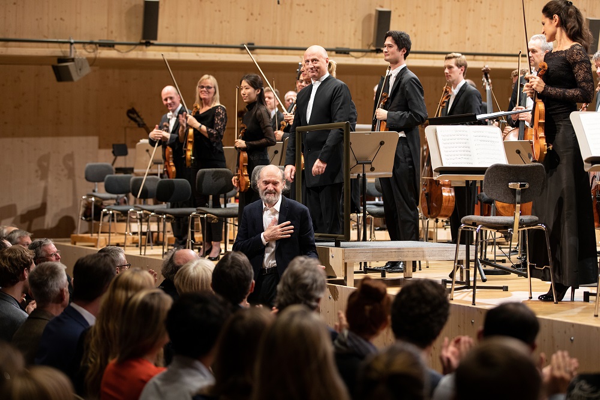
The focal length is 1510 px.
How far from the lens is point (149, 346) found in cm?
512

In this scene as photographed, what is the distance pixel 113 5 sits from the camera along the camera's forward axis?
21.4 metres

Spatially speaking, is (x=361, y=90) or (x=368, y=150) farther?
(x=361, y=90)

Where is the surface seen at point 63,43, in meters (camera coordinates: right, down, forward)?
(-3.28, -2.17, 20.91)

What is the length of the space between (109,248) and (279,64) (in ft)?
46.2

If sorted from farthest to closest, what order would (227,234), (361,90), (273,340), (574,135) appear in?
1. (361,90)
2. (227,234)
3. (574,135)
4. (273,340)

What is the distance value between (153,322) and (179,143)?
1087cm

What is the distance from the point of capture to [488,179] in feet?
30.5

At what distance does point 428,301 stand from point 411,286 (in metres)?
0.16

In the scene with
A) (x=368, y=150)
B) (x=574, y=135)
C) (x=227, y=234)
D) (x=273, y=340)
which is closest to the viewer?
(x=273, y=340)

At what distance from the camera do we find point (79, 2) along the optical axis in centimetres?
2114

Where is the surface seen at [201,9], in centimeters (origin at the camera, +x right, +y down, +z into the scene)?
(-144, -278, 2200)

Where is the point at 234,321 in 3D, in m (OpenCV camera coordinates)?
(-0.19, 0.34, 4.30)

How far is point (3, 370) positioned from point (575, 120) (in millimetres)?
5170

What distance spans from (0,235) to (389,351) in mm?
9162

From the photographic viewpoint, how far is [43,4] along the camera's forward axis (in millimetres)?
20906

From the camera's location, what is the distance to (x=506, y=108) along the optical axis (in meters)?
27.9

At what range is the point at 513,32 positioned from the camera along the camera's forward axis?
2359 cm

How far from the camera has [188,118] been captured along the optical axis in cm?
1444

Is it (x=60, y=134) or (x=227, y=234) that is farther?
(x=60, y=134)

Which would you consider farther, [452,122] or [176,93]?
[176,93]

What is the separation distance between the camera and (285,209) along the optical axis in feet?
32.7

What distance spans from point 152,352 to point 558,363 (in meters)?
1.41
